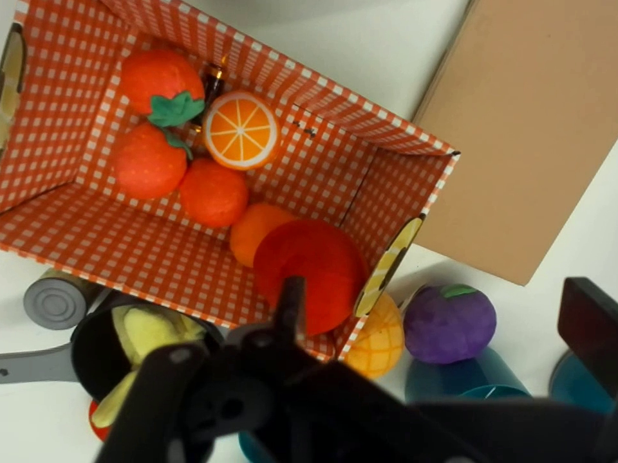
Point to a purple toy, then give the depth in m. -> (450, 325), 0.39 metres
